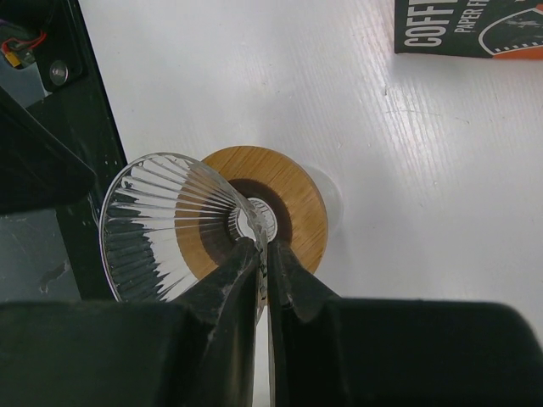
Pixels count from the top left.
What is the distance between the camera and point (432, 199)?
299 mm.
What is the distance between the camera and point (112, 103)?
403 mm.
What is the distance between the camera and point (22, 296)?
502 mm.
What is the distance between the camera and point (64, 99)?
425 mm.
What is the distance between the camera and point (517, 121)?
270 mm.
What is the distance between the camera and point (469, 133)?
283 mm.
